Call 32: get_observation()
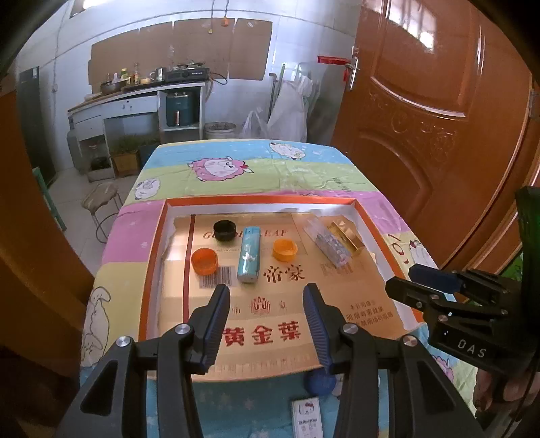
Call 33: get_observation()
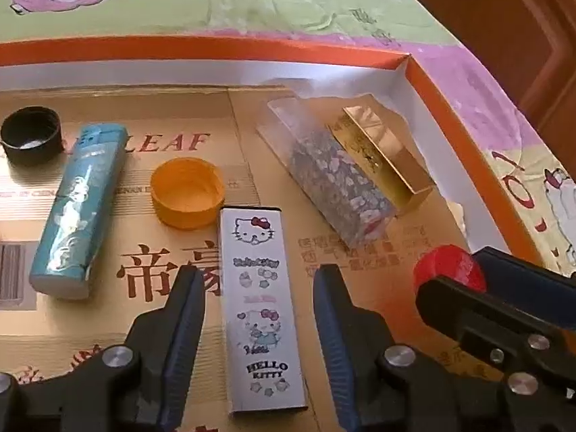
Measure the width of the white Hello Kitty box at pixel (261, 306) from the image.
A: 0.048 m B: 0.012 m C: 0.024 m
C
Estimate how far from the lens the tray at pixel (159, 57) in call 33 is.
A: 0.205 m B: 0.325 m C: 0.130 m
A
